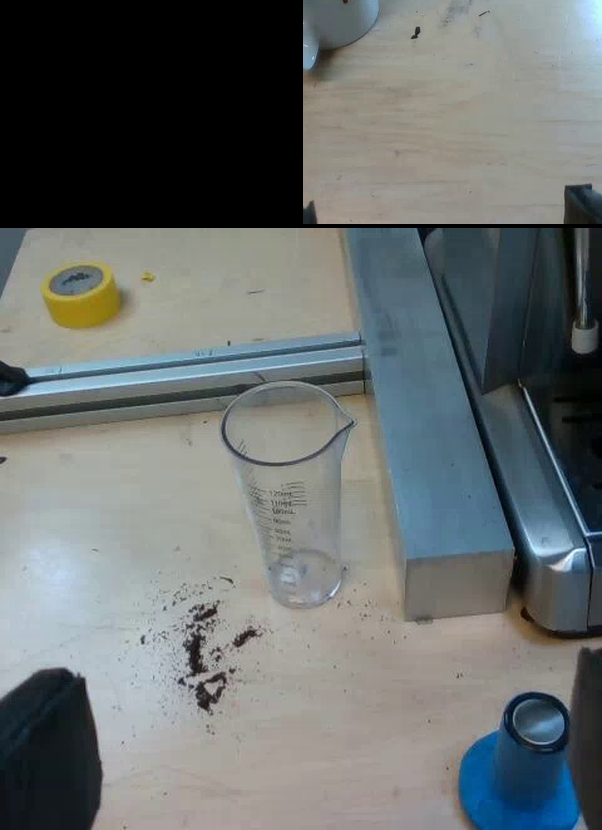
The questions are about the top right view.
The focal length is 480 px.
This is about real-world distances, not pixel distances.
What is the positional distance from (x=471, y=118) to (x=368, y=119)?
7.2 centimetres

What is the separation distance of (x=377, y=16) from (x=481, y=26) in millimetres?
84

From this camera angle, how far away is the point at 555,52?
13.81 inches

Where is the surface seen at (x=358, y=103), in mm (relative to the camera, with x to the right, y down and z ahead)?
(-66, -6, 336)

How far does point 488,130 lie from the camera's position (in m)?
0.32

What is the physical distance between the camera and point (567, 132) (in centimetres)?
31.4

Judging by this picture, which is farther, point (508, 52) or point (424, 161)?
point (508, 52)

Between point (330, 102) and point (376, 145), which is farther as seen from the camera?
point (330, 102)

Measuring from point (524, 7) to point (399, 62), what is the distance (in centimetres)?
10.7

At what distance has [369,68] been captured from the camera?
353mm

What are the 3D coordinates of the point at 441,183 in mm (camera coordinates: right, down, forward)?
(-7, 45, 298)

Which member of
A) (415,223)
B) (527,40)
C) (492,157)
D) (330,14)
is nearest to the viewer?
(415,223)

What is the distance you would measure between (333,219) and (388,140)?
6.3 centimetres

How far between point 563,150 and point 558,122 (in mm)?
21

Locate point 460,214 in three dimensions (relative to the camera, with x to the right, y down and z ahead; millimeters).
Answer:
(5, 62, 286)

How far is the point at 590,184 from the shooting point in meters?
0.29

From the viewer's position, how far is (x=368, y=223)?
0.29m

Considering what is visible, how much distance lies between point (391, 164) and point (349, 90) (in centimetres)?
7.1

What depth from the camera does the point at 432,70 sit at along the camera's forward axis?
34.8 centimetres

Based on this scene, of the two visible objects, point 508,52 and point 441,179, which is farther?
point 508,52

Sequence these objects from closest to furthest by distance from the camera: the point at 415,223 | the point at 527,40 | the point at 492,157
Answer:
1. the point at 415,223
2. the point at 492,157
3. the point at 527,40

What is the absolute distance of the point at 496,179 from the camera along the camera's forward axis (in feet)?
0.98

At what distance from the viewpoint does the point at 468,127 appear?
0.32 meters
